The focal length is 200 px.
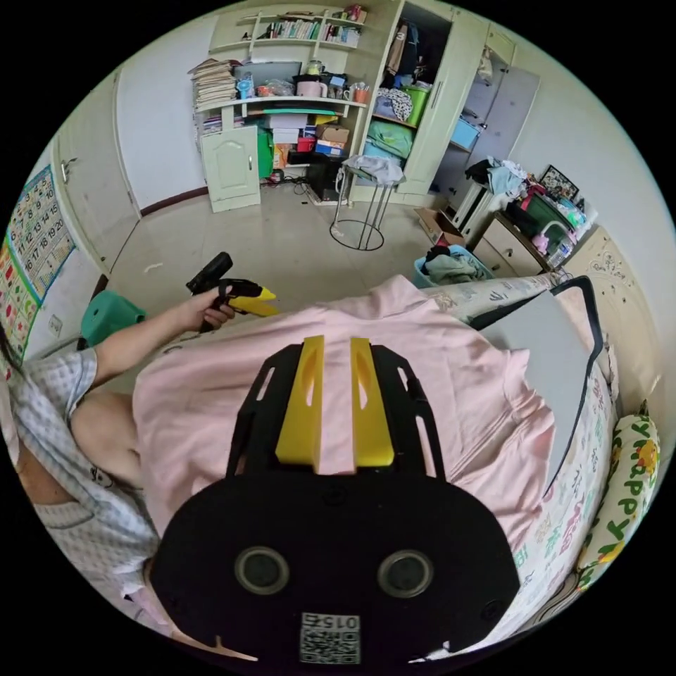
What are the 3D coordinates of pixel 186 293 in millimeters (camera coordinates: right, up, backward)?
(-843, 264, -882)

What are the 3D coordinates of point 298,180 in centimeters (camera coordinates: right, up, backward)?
(-44.1, 173.0, -169.0)

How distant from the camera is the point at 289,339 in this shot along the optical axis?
0.924ft

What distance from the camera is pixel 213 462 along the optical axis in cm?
18.9

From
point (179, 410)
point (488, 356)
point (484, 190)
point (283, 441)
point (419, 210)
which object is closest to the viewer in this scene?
point (283, 441)

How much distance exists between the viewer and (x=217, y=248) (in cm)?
106.7

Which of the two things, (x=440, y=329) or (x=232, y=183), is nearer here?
(x=440, y=329)

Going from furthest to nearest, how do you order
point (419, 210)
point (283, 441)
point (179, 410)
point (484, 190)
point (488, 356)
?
point (419, 210)
point (484, 190)
point (488, 356)
point (179, 410)
point (283, 441)

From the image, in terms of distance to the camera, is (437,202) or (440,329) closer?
(440,329)

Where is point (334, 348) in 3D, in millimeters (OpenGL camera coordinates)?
(-8, -10, -301)

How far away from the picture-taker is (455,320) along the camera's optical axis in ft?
1.221

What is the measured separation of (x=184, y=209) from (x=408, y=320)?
2193 mm

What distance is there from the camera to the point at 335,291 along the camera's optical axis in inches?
40.66

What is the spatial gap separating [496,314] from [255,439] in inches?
24.15

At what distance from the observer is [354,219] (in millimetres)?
1454

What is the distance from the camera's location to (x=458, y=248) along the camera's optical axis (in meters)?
0.973

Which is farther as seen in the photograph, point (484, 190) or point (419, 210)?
point (419, 210)

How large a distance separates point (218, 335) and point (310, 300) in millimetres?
735

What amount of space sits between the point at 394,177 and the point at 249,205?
1.244 m

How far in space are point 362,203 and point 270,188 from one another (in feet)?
3.137

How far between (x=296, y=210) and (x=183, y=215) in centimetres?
106.6

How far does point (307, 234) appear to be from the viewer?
124.6 centimetres

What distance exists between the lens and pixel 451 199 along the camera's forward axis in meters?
1.814
